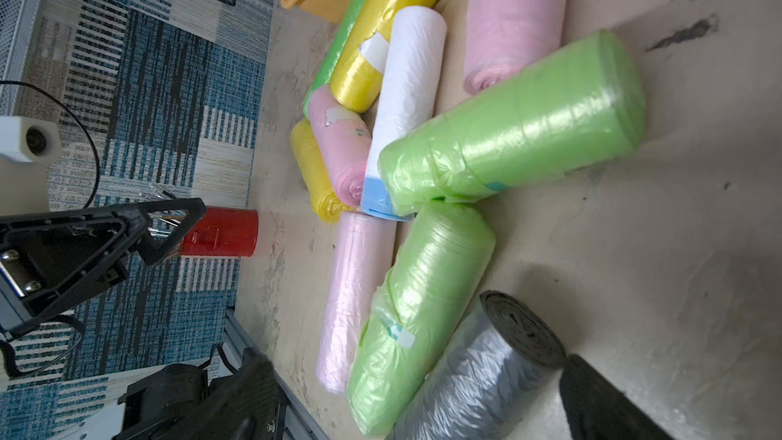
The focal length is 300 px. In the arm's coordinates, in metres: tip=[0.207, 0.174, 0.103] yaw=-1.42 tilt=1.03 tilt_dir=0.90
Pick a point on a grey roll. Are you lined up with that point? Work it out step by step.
Grey roll: pixel (501, 359)
Spot straight below the gripper: (513, 346)
Gap right in the picture ≈ -0.005 m
Gap up in the picture ≈ -0.005 m
Picture right, in the arm's axes = (cos(yaw), sin(yaw)) = (cos(-1.42), sin(-1.42)) = (0.150, -0.989)
Picture up, in the arm's axes = (-sin(yaw), cos(yaw)) = (0.989, 0.150)
Move = gap right × picture right + gap up × picture up = -0.005 × (0.150, -0.989) + (-0.005) × (0.989, 0.150) = (-0.006, 0.004) m
Goal = tip + move = (0.207, 0.174) + (-0.006, 0.004) = (0.201, 0.178) m
Length of the move = √((-0.006)² + 0.004²) = 0.007 m
Lined up (within 0.02 m)? 0.007 < 0.02, so yes
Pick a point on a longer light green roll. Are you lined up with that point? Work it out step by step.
Longer light green roll: pixel (559, 119)
Spot straight below the gripper: (513, 346)
Gap right in the picture ≈ 0.032 m
Gap up in the picture ≈ 0.087 m
Picture right, in the arm's axes = (cos(yaw), sin(yaw)) = (cos(-1.42), sin(-1.42)) = (0.150, -0.989)
Picture up, in the arm's axes = (-sin(yaw), cos(yaw)) = (0.989, 0.150)
Move = gap right × picture right + gap up × picture up = 0.032 × (0.150, -0.989) + 0.087 × (0.989, 0.150) = (0.091, -0.019) m
Goal = tip + move = (0.207, 0.174) + (0.091, -0.019) = (0.298, 0.155) m
Length of the move = √(0.091² + (-0.019)²) = 0.093 m
Lined up (within 0.02 m)? 0.093 ≥ 0.02, so no
